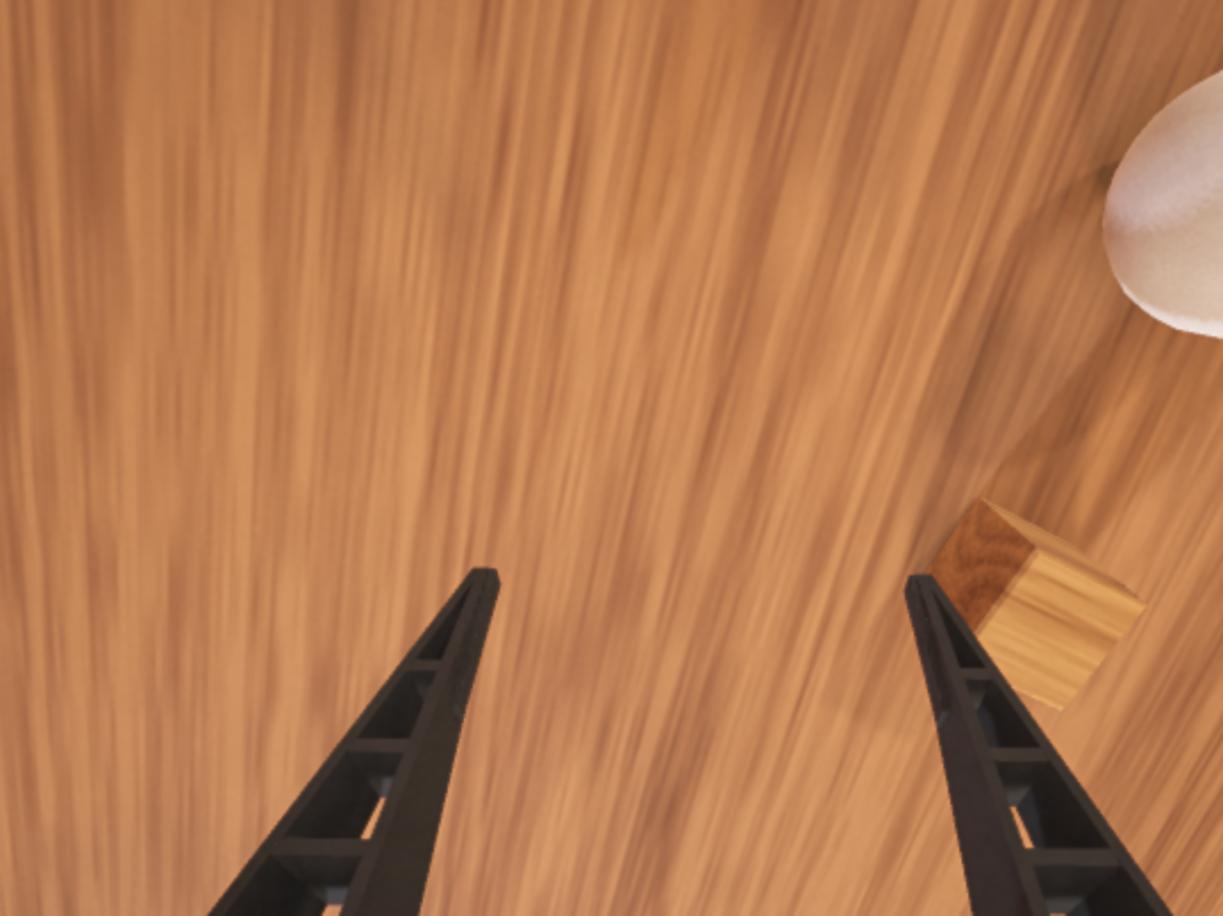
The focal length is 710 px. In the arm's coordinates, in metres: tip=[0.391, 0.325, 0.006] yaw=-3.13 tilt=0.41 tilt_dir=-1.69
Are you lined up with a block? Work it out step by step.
Block: at (1033, 601)
Going straight down, the gripper lands at: (695, 503)
Offset right in the picture: about 0.058 m
Offset up in the picture: about -0.008 m
Picture right, in the arm's axes = (cos(yaw), sin(yaw)) = (cos(-3.13), sin(-3.13)) = (-1.000, -0.012)
Picture up, in the arm's axes = (-sin(yaw), cos(yaw)) = (0.012, -1.000)
Move = offset right * picture right + offset up * picture up = 0.058 * (-1.000, -0.012) + (-0.008) * (0.012, -1.000) = (-0.058, 0.007) m
New position = tip + move = (0.391, 0.325) + (-0.058, 0.007) = (0.333, 0.332) m
Distance to move = sqrt((-0.058)^2 + 0.007^2) = 0.058 m
Lined up (within 0.02 m)? 0.058 >= 0.02, so no
